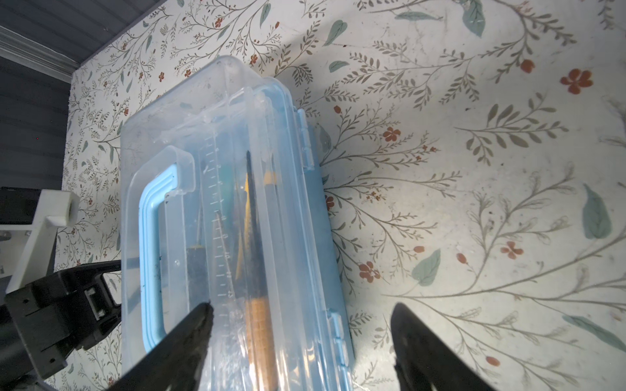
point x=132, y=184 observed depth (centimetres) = 18.0
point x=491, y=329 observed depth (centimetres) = 16.7
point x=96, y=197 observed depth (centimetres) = 46.5
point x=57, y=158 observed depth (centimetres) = 58.4
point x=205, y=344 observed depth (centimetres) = 8.9
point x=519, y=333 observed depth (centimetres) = 16.0
